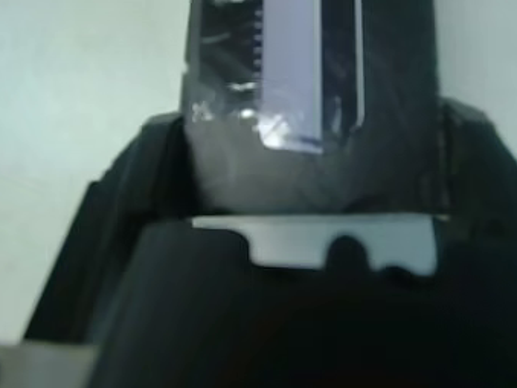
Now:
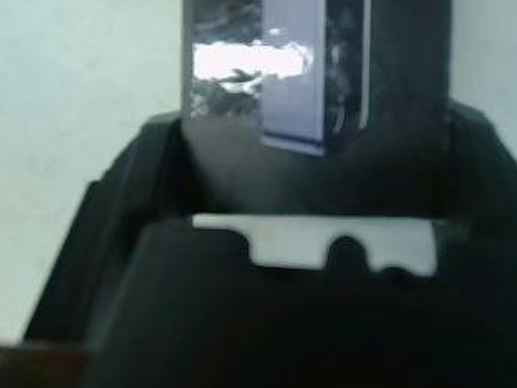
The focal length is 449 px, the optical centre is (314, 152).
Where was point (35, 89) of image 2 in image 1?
[10, 111]
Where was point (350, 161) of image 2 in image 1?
moved
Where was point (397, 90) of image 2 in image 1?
moved
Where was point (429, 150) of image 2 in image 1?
moved
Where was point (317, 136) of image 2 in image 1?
moved
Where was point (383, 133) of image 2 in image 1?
moved
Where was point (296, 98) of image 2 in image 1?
moved
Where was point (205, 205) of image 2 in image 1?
on the gripper
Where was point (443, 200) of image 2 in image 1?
on the gripper
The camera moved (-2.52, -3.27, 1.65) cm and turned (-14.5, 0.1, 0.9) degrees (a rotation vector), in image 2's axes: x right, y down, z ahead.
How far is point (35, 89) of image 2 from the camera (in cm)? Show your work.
Match in image 1: (10, 111)
Lens distortion: small
Corrected for the turn = (10, 111) rotated by (14.5, -0.1, -0.9) degrees = (-10, -4)
Shift in y = -4 - 89 = -93 px
Pixels from centre = -4 - 152 = -156 px
Depth = (focal length * move down - pixels from centre * move ahead) / shift = (449 * (-3.27) - (-156) * 1.65) / (-93) = (-1468.23 - (-257.4)) / (-93) = -1210.83 / (-93) = 13.0 cm
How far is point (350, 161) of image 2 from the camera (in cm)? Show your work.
Match in image 1: it moved, so can't triangulate
Depth ~ 9.7 cm
